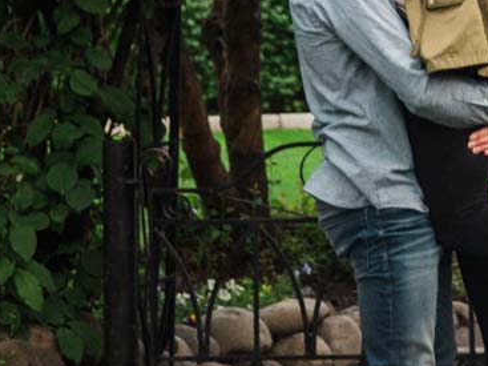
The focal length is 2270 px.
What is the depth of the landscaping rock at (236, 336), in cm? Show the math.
Endpoints: (208, 334), (271, 334)
Physical size ≈ 24.3 cm
Apparent size = 271 - 208 = 63 px
Distance from the camera = focal length * physical size / apparent size = 2270 * 24.3 / 63 = 875.6 cm
